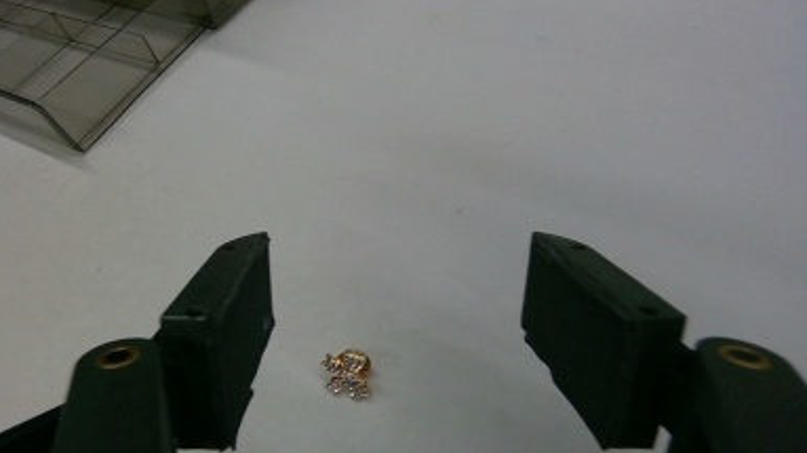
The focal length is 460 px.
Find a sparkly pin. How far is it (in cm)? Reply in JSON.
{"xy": [348, 365], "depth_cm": 14.4}
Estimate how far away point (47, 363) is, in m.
0.160
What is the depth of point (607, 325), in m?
0.070
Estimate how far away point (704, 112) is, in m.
0.189
